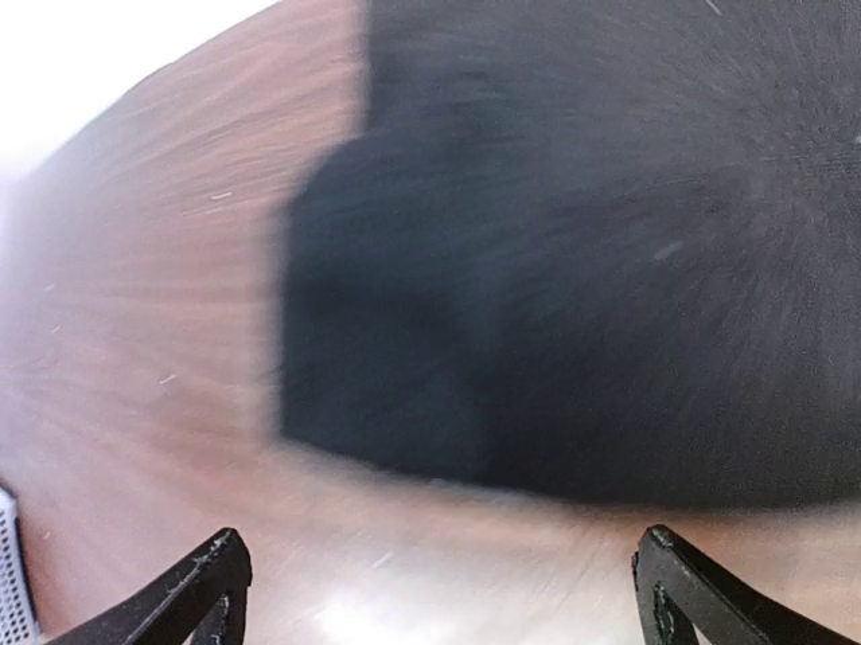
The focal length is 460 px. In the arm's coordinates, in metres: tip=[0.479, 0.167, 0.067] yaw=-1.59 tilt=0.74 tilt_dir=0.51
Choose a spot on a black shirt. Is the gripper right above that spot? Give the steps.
Black shirt: pixel (577, 255)
Where the gripper would land: (506, 520)
Offset right in the picture ≈ 0.027 m
Offset up in the picture ≈ 0.080 m
Picture right, in the arm's axes = (cos(yaw), sin(yaw)) = (cos(-1.59), sin(-1.59)) = (-0.019, -1.000)
Picture up, in the arm's axes = (-sin(yaw), cos(yaw)) = (1.000, -0.019)
Move = offset right · picture right + offset up · picture up = 0.027 · (-0.019, -1.000) + 0.080 · (1.000, -0.019) = (0.079, -0.029) m
Goal = tip + move = (0.479, 0.167) + (0.079, -0.029) = (0.558, 0.138) m
Length of the move = √(0.079² + (-0.029)²) = 0.084 m
Lined up (within 0.02 m)? 0.084 ≥ 0.02, so no
